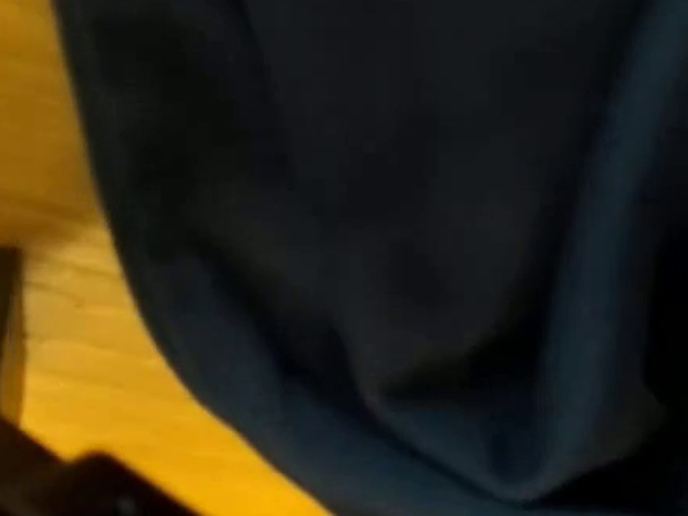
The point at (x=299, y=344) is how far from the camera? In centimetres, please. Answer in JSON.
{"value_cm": 16.7}
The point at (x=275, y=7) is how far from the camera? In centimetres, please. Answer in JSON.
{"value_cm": 14.4}
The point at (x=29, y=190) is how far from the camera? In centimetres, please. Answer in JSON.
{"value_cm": 15.0}
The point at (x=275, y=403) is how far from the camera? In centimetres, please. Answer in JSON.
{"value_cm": 16.5}
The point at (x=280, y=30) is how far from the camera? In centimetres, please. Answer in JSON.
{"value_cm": 14.6}
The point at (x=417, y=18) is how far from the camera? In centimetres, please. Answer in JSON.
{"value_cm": 15.1}
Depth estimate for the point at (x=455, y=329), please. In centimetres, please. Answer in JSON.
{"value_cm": 16.8}
